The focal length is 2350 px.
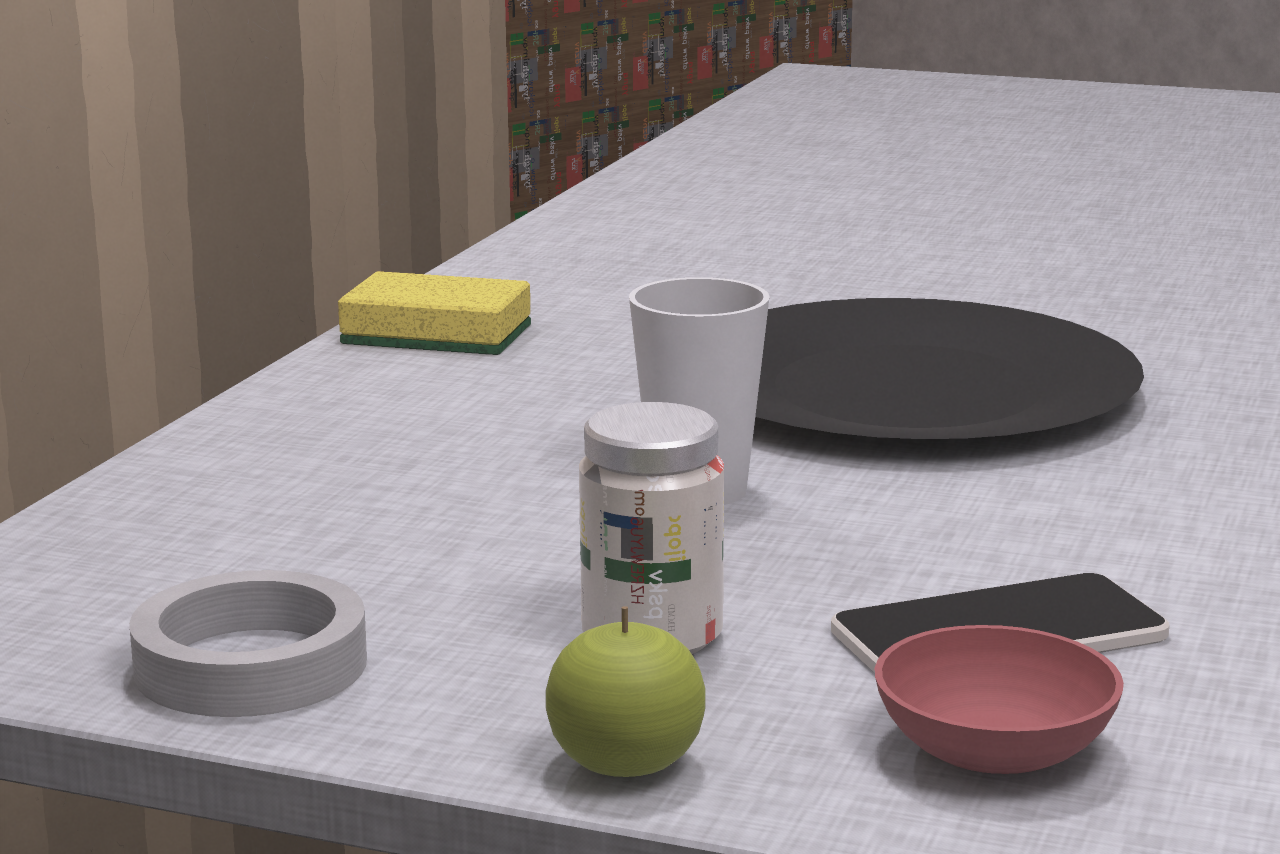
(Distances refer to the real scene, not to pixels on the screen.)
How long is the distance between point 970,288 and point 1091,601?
0.546 m

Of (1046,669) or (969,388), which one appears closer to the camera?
(1046,669)

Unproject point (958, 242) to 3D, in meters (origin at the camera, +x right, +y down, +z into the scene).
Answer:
(0.230, -0.133, 1.696)

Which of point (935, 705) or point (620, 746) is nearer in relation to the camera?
point (620, 746)

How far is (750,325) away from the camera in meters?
1.168

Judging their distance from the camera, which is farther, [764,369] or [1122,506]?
[764,369]

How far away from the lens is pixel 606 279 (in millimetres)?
1608

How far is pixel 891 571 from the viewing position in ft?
3.671

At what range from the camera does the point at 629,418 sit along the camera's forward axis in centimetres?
102.0

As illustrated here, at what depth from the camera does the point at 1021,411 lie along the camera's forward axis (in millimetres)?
1327

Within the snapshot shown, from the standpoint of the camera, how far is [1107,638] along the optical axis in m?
1.028

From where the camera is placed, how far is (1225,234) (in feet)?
5.618

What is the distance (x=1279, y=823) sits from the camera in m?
0.885

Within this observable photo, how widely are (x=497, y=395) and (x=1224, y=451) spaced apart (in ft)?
1.359

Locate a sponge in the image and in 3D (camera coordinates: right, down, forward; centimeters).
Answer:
(435, 312), at (-12.6, -7.1, 144.7)

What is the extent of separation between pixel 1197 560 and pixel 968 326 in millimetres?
359

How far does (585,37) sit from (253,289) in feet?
10.562

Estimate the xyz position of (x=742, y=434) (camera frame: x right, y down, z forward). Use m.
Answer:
(0.052, 0.004, 1.193)
